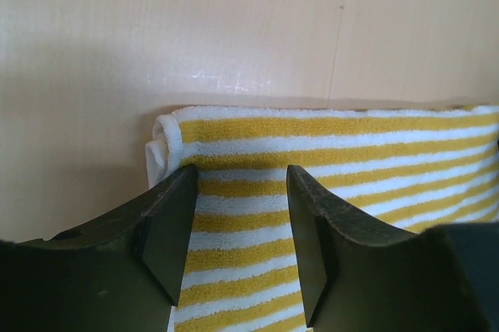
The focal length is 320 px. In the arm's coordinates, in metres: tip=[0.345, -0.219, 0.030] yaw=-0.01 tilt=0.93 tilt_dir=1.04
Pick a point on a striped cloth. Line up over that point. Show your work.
Striped cloth: at (334, 147)
Where the gripper would land: (231, 166)
Offset right in the picture ≈ 0.068 m
Offset up in the picture ≈ 0.003 m
Picture right, in the arm's axes = (cos(yaw), sin(yaw)) = (cos(-0.01), sin(-0.01)) = (1.000, -0.010)
Picture up, in the arm's axes = (-sin(yaw), cos(yaw)) = (0.010, 1.000)
Move = offset right × picture right + offset up × picture up = 0.068 × (1.000, -0.010) + 0.003 × (0.010, 1.000) = (0.068, 0.002) m
New position = tip + move = (0.345, -0.219) + (0.068, 0.002) = (0.413, -0.217) m
Distance to move = √(0.068² + 0.002²) = 0.068 m
Lined up before moving (within 0.02 m)? 0.068 ≥ 0.02, so no
